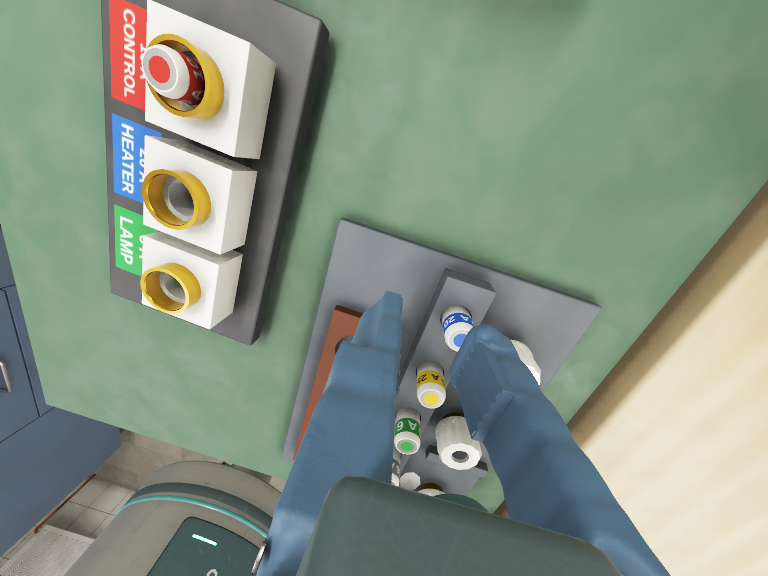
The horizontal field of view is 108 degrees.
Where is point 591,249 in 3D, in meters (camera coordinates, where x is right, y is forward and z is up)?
(0.159, 0.213, 0.030)

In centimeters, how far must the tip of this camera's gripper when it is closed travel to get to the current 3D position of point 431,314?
7.2

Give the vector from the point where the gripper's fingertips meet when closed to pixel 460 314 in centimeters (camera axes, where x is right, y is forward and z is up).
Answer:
(4.8, 4.7, -0.1)

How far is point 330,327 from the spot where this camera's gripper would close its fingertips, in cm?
10.8

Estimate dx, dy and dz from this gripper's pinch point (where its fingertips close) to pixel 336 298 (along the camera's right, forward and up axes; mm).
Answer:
(-47, 92, 9)

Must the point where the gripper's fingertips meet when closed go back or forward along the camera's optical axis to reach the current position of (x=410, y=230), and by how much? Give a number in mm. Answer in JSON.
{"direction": "forward", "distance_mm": 73}

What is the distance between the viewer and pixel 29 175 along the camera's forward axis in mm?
240

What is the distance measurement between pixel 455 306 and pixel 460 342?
0.03 metres

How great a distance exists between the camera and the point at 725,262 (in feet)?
0.66

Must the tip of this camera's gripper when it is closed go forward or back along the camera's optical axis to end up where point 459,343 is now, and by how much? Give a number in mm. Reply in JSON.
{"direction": "forward", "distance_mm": 37}

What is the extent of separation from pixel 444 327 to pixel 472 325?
1.9cm

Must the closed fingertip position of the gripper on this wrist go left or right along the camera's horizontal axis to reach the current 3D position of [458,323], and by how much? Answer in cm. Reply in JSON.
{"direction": "right", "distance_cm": 4.4}

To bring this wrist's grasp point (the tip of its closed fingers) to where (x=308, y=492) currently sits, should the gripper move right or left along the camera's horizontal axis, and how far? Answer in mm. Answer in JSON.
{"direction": "left", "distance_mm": 20}

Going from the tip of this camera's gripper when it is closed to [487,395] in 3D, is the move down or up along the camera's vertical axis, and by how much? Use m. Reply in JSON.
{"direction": "down", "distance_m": 0.024}

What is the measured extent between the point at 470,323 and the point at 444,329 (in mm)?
18

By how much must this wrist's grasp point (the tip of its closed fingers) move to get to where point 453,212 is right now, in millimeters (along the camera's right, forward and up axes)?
(47, 64, 76)

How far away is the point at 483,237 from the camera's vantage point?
219mm

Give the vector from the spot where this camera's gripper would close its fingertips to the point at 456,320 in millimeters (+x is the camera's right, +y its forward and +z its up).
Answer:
(44, 40, -4)

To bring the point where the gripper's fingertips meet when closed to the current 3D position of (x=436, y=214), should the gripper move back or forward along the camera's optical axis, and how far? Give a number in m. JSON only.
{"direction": "forward", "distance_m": 0.066}

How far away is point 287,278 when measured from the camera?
0.823ft
